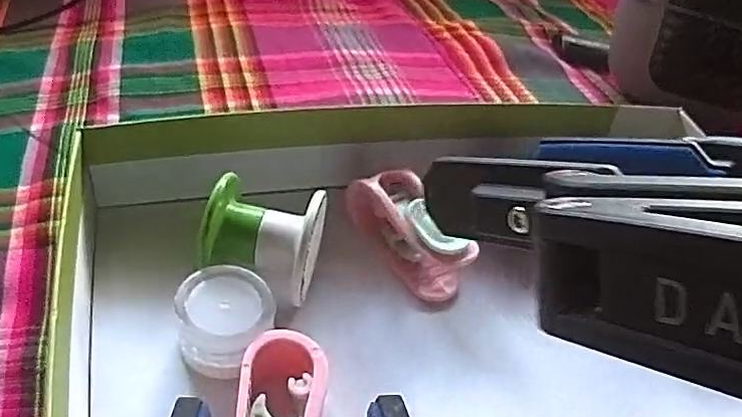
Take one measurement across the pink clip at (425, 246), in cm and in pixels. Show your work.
Actual size ≈ 4.5 cm
Edges: (366, 178), (458, 285)
Size in the image = √((458 − 366)² + (285 − 178)²) = 141 px
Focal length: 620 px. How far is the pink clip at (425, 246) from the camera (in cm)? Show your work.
Depth = focal length × actual size ÷ size in the image = 620 × 4.5 ÷ 141 = 19.8 cm
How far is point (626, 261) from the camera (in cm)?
6.6
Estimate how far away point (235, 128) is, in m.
0.197
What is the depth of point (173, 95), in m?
0.261
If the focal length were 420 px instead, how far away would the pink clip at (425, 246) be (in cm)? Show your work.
Depth = focal length × actual size ÷ size in the image = 420 × 4.5 ÷ 141 = 13.4 cm
